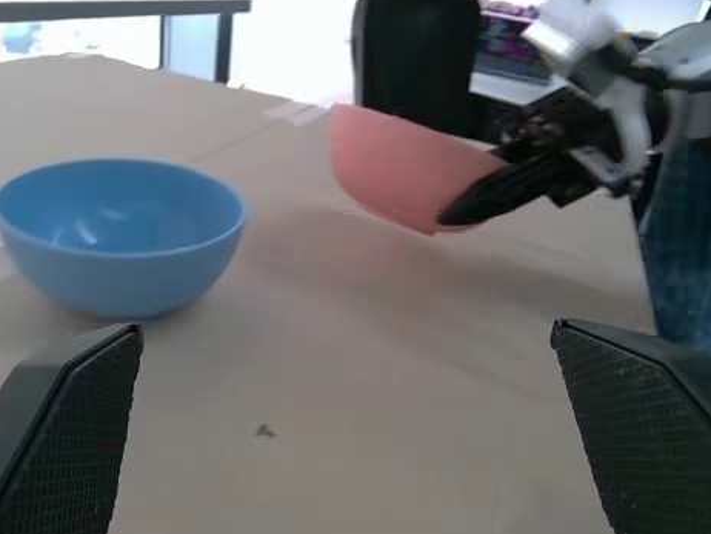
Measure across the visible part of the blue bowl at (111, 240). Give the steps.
Physical size ≈ 11.6 cm
Endpoints: (2, 240), (239, 240)
Size in pixels = 239 - 2 = 237 px
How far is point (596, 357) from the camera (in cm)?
9.0
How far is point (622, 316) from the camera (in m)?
0.39
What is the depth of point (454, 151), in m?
0.39
